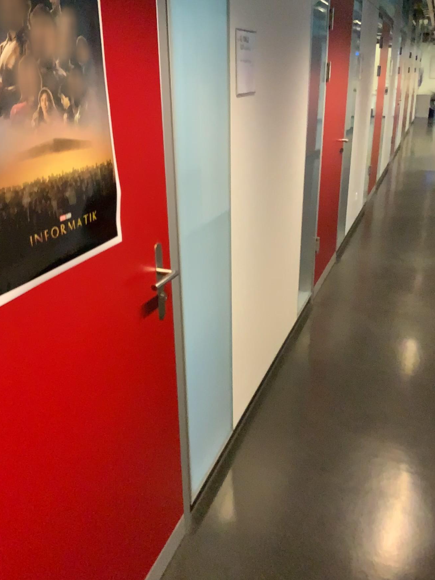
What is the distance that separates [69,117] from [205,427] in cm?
141

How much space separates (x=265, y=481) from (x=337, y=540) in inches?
15.2

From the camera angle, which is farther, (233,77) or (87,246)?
(233,77)

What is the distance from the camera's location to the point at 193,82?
1620mm

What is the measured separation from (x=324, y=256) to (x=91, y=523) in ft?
11.3

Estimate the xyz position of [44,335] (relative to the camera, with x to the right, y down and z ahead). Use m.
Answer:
(-0.35, 0.09, 1.06)

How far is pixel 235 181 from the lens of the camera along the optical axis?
2.10 metres

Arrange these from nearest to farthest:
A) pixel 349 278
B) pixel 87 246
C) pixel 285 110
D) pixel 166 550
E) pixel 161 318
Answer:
pixel 87 246 → pixel 161 318 → pixel 166 550 → pixel 285 110 → pixel 349 278

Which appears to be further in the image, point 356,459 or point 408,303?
point 408,303

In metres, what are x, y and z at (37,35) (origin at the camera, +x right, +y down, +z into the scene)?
(-0.31, -0.44, 0.92)

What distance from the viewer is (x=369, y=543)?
74.4 inches

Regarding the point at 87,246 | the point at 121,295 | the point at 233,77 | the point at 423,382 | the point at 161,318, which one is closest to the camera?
the point at 87,246

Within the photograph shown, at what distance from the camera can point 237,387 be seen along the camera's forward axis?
2.44 metres

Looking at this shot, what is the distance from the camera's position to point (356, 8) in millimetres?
4390

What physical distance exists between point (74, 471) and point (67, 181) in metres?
0.67

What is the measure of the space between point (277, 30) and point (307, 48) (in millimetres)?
721

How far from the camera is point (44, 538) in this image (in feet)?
3.77

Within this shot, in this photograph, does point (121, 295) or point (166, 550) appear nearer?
point (121, 295)

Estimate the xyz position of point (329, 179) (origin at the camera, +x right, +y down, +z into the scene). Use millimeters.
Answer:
(904, -893, 4269)

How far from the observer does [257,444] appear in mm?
2424

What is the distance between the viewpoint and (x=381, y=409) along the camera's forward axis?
2651 mm

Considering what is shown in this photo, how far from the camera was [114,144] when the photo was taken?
1.18 meters

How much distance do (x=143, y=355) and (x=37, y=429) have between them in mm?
463
